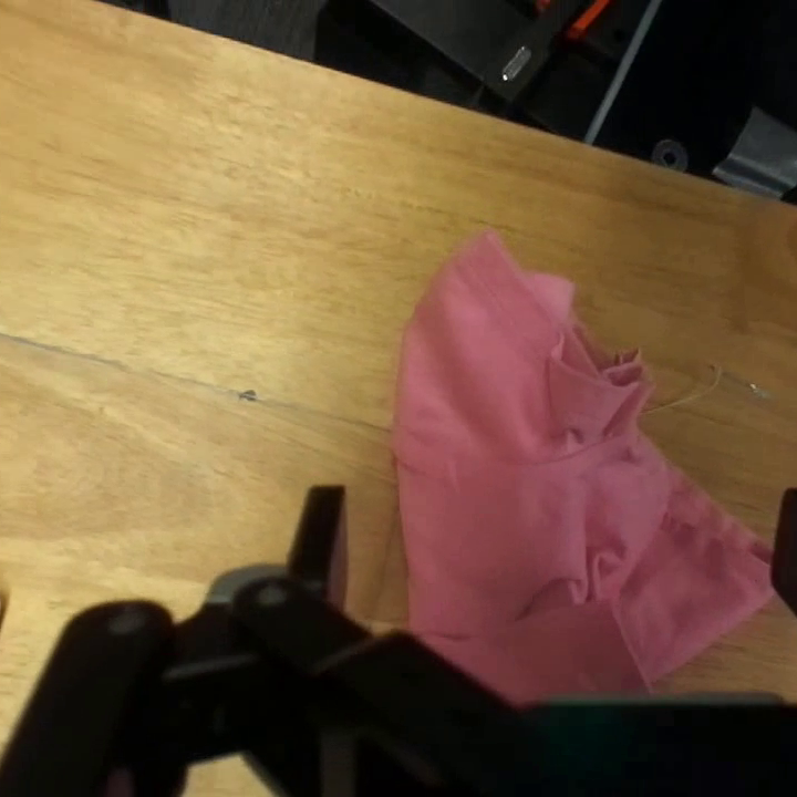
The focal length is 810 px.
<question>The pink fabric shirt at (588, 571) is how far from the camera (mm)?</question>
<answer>about 283 millimeters</answer>
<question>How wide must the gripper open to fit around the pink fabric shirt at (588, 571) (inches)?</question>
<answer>about 4.1 inches</answer>
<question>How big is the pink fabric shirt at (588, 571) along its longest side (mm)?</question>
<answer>about 170 millimeters</answer>
